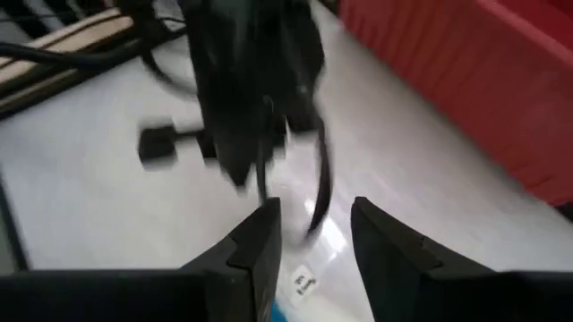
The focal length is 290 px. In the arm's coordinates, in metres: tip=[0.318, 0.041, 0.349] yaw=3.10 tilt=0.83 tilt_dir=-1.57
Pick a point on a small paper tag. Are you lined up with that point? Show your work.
Small paper tag: at (303, 280)
Going straight down, the gripper lands at: (306, 282)
Gap right in the image ≈ -0.004 m
Gap up in the image ≈ 0.003 m
Image right, in the arm's axes = (cos(yaw), sin(yaw)) = (cos(3.10), sin(3.10)) = (-0.999, 0.042)
Image up, in the arm's axes = (-sin(yaw), cos(yaw)) = (-0.042, -0.999)
Move = gap right · image right + gap up · image up = -0.004 · (-0.999, 0.042) + 0.003 · (-0.042, -0.999) = (0.004, -0.003) m
Goal = tip + move = (0.318, 0.041) + (0.004, -0.003) = (0.322, 0.038) m
Distance to move = √(0.004² + (-0.003)²) = 0.005 m
Lined up (within 0.02 m)? 0.005 < 0.02, so yes
